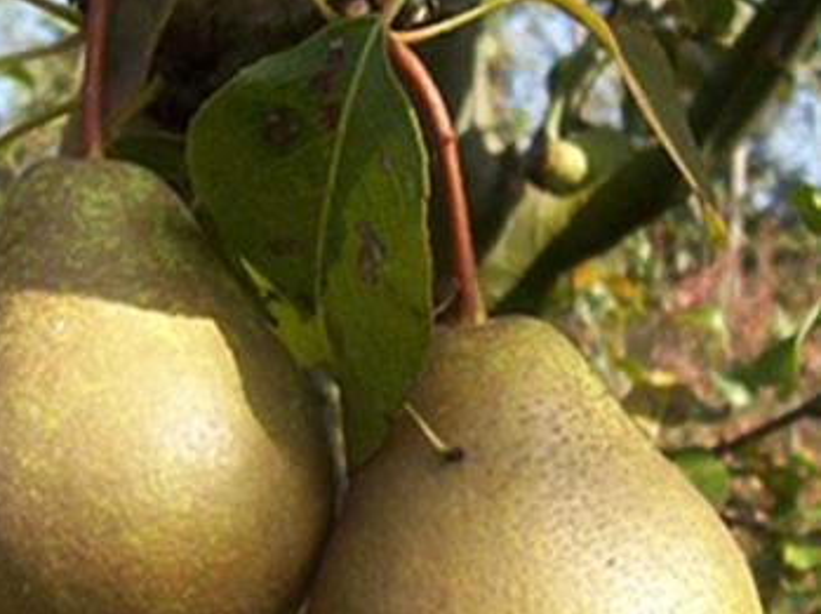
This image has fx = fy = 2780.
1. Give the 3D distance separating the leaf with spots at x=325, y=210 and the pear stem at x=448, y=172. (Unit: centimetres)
3.5 centimetres
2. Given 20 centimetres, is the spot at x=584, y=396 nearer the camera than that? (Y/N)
N
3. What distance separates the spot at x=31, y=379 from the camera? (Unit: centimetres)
The camera is 41.1 centimetres from the spot at x=31, y=379.
